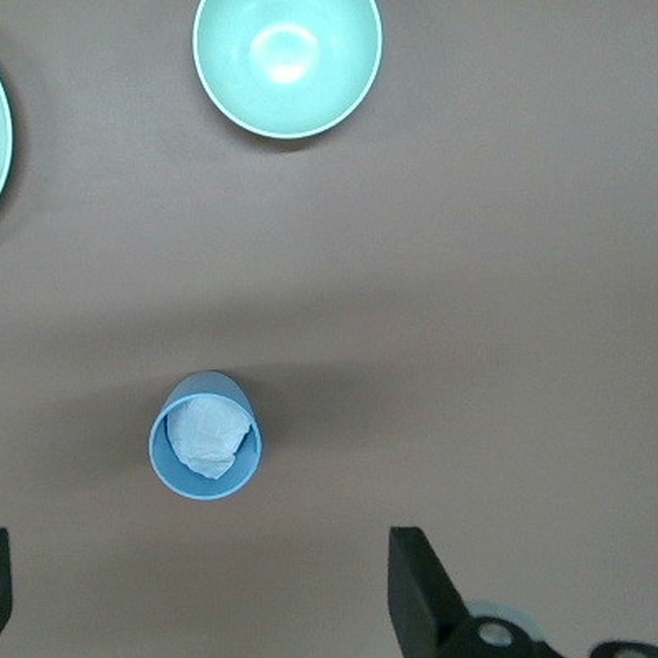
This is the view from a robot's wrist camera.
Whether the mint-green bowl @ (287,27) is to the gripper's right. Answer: yep
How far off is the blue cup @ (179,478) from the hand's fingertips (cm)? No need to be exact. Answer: roughly 33 cm
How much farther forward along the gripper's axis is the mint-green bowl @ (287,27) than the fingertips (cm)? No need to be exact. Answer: roughly 35 cm
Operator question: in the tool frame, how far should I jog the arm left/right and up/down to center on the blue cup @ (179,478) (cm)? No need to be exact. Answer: 4 cm to the left, 10 cm down
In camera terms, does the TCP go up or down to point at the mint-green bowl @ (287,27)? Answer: up
